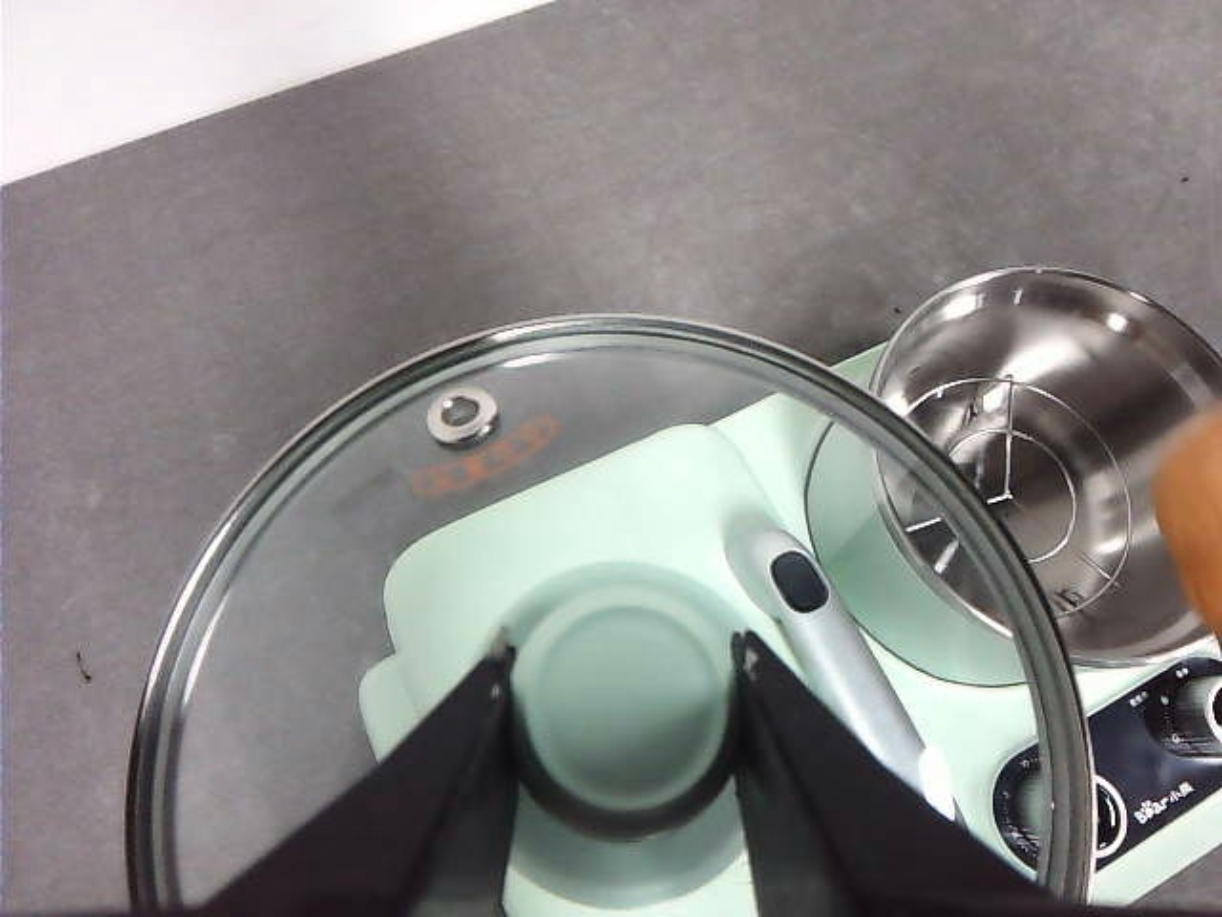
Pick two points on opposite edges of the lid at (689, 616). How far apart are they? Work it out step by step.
True span ≈ 15.0 cm
Edge pixels: (172, 616), (1049, 616)
Span in the image = 1049 − 172 = 877 px
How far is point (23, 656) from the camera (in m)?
0.407
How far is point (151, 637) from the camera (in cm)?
41.4
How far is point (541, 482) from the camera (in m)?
0.370
